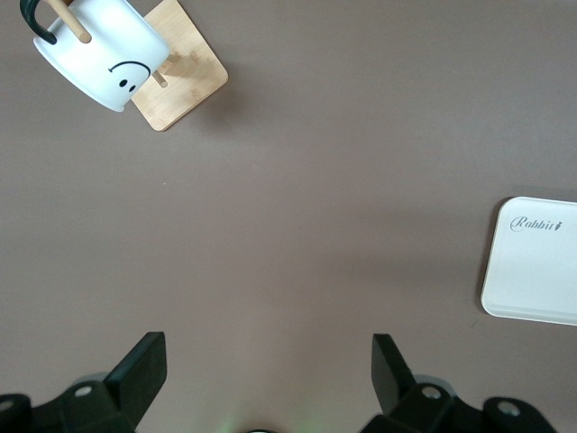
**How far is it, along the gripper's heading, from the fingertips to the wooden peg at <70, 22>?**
Close to 0.132 m.

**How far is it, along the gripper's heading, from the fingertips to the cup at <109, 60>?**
Close to 0.179 m.

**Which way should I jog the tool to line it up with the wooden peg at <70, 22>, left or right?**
Left, no doubt.

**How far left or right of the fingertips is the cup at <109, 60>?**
0.161 m left to line up with the cup at <109, 60>.

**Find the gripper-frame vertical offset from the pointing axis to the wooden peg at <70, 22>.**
The TCP, moving up or down in gripper coordinates to center on the wooden peg at <70, 22>, needs to go 0.210 m up.

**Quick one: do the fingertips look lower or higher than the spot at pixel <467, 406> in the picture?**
In the picture, the fingertips appear higher than the spot at pixel <467, 406>.

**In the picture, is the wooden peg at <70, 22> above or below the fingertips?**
The wooden peg at <70, 22> appears above the fingertips in the picture.

